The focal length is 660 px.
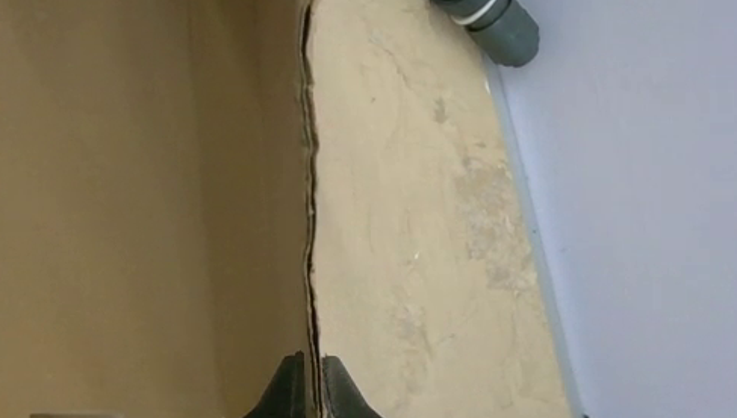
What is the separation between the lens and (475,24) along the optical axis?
610 millimetres

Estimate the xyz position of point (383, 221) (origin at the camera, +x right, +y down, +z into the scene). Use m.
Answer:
(0.012, 0.012, 0.590)

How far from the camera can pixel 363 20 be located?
22.69 inches

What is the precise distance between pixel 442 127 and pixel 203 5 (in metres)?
0.333

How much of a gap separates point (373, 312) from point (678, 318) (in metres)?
0.299

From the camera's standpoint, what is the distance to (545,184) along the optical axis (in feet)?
2.317

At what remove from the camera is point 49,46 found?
335 mm

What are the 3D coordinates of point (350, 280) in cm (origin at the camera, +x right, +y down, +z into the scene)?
(-1.7, 6.2, 56.9)

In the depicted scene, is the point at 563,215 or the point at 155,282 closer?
the point at 155,282

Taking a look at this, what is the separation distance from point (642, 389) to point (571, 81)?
33.3 centimetres

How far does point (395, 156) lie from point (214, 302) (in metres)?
0.263

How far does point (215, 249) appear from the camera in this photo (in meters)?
0.377

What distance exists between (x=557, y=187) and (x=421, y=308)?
20.3 cm

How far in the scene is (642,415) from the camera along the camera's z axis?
0.719m

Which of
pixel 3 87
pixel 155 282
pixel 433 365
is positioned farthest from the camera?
pixel 433 365

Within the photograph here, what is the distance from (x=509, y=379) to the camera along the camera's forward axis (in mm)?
686

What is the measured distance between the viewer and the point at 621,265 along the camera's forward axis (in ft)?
2.211

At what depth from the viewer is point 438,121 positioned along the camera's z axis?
62.6 cm

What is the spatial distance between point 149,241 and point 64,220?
0.049m

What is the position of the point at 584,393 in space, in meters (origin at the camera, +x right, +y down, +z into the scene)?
(0.248, 0.212, 0.770)

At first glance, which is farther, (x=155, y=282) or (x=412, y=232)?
(x=412, y=232)

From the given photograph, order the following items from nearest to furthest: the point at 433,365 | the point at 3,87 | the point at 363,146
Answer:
1. the point at 3,87
2. the point at 363,146
3. the point at 433,365

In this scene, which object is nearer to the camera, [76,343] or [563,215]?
[76,343]
